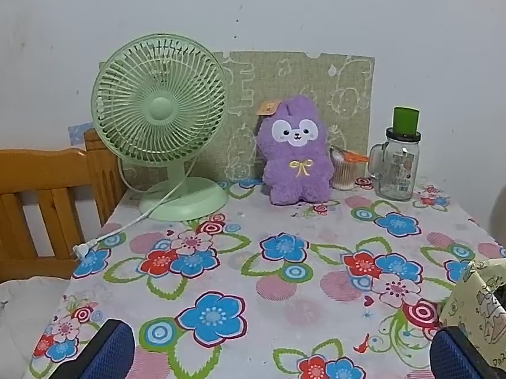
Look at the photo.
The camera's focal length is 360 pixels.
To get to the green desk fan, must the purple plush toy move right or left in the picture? left
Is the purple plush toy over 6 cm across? yes
